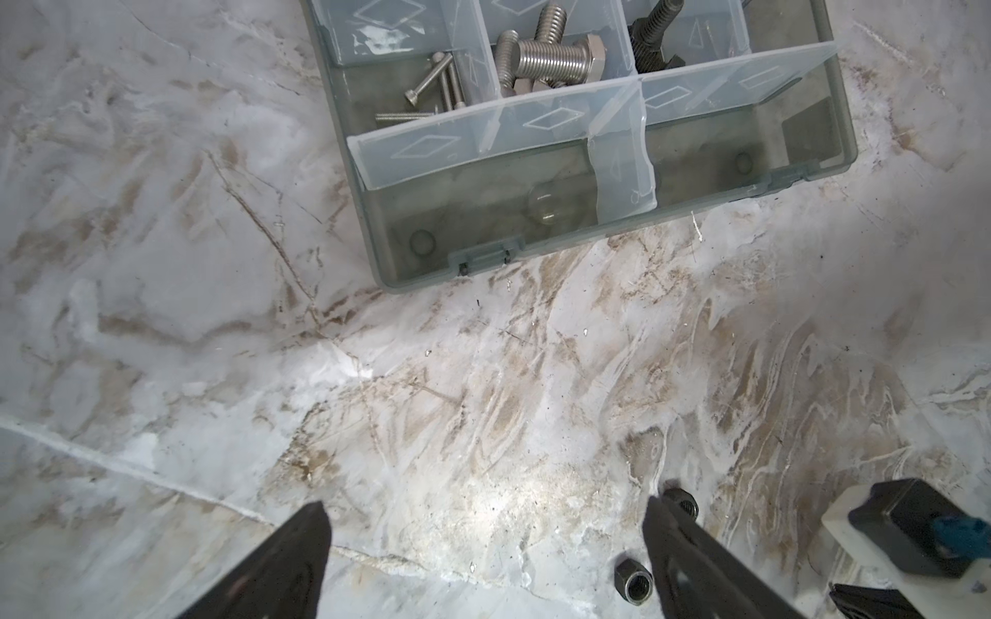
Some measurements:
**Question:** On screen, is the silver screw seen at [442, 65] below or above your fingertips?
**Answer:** Above

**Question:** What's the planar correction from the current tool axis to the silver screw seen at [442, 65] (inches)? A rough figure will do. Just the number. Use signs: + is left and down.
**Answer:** 1, -5

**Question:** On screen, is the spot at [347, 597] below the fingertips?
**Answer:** Yes

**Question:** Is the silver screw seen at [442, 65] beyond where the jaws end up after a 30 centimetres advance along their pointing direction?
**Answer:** No

